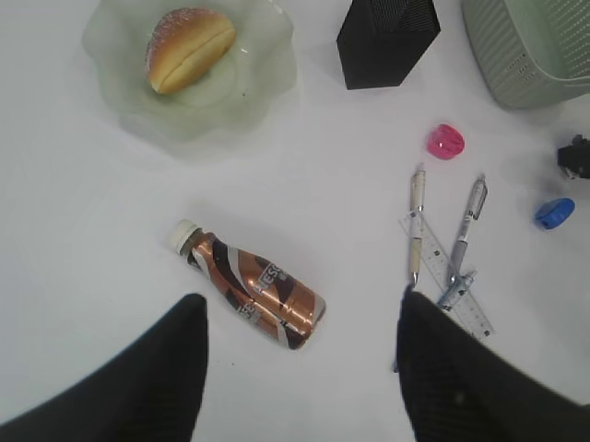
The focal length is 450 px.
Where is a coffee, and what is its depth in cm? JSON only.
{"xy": [254, 290], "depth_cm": 41.7}
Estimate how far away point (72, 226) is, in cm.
45.8
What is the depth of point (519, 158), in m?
0.57
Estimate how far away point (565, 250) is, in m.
0.55
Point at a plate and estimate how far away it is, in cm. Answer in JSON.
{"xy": [120, 92], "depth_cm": 46.7}
